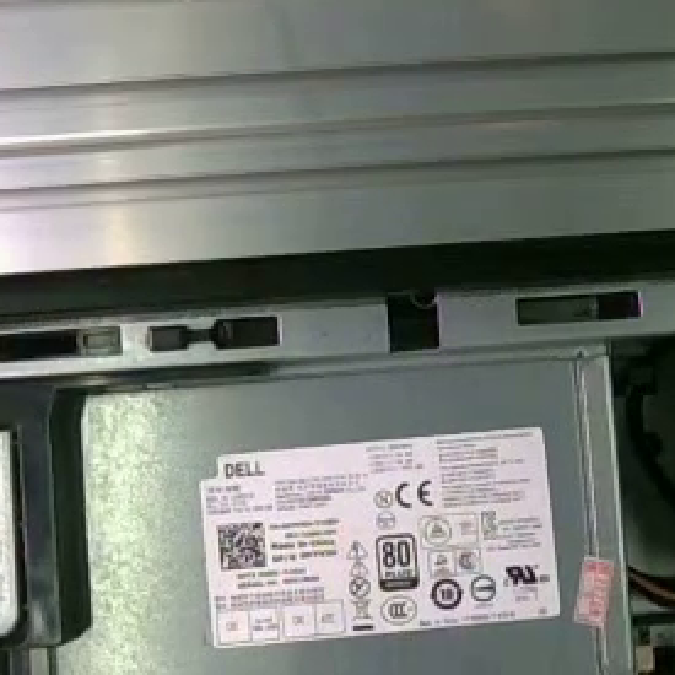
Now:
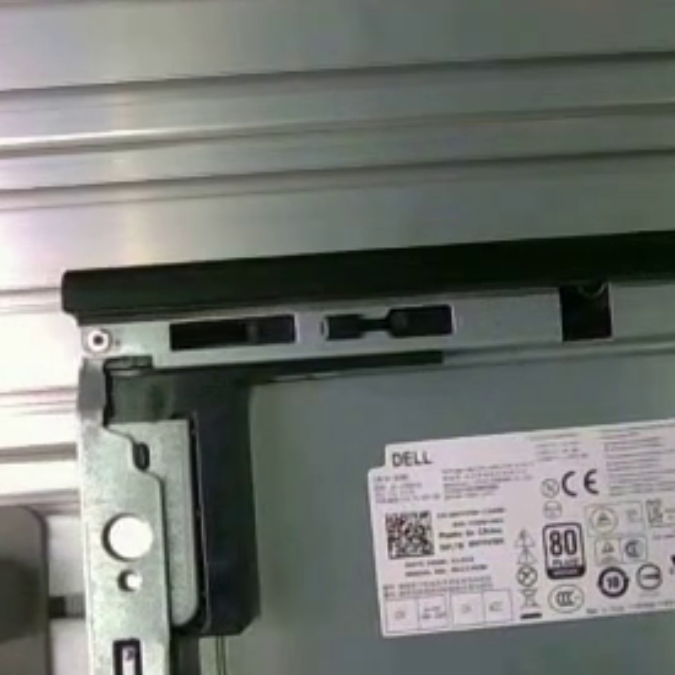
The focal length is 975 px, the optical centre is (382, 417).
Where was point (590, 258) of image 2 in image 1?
[419, 269]
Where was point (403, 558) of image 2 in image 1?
[235, 569]
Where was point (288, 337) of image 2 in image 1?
[114, 348]
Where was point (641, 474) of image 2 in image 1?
[476, 486]
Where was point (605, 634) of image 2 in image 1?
[440, 646]
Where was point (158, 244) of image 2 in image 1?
[61, 249]
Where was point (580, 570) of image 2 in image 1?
[413, 582]
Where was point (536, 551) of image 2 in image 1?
[369, 562]
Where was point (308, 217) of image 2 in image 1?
[211, 222]
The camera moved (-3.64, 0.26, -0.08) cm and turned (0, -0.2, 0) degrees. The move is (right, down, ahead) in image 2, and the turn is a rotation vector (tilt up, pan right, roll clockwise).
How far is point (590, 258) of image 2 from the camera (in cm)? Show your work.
Match in image 1: (419, 269)
Lens distortion: small
With the camera's turn undone = (419, 269) rotated by (0, 0.2, 0) degrees = (422, 269)
Disparity in x = 422 - 590 = -168 px
Pixels from centre = 422 - 382 = 40 px
Depth = (focal length * move right - pixels from centre * move ahead) / disparity = (975 * (-3.64) - 40 * (-0.08)) / (-168) = (-3549 - (-3.2)) / (-168) = -3545.8 / (-168) = 21.1 cm
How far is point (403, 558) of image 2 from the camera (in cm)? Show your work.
Match in image 1: (235, 569)
Lens distortion: small
With the camera's turn undone = (235, 569) rotated by (0, 0.2, 0) degrees = (238, 569)
Disparity in x = 238 - 403 = -165 px
Pixels from centre = 238 - 382 = -144 px
Depth = (focal length * move right - pixels from centre * move ahead) / disparity = (975 * (-3.64) - (-144) * (-0.08)) / (-165) = (-3549 - 11.52) / (-165) = -3560.52 / (-165) = 21.6 cm
